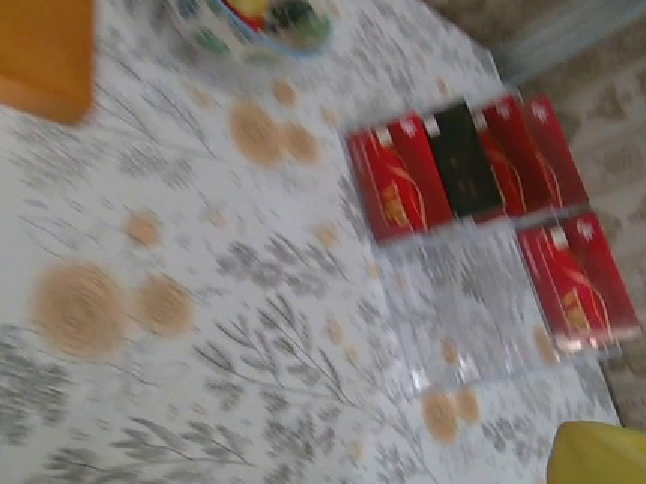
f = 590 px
How far away from the fingertips is the red cover seen at (579, 286) (centimeters)?
Answer: 37.1 centimetres
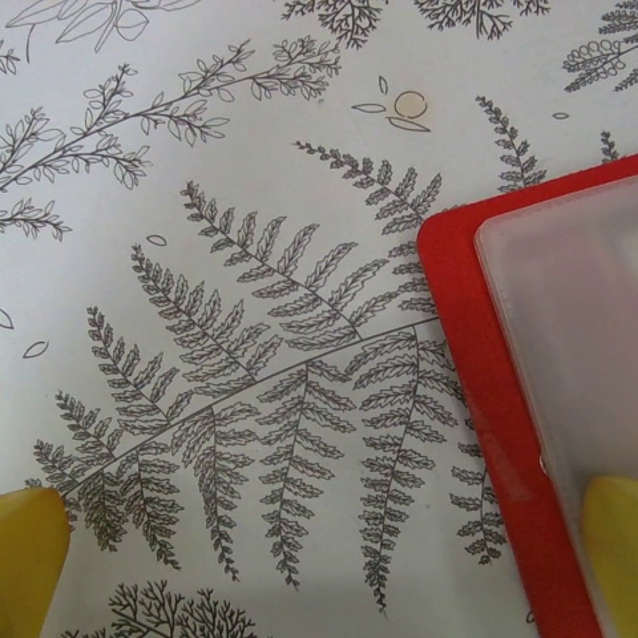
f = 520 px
How far away from the fingertips is the red cover seen at (549, 568) (centimeters)?
Answer: 4.4 centimetres
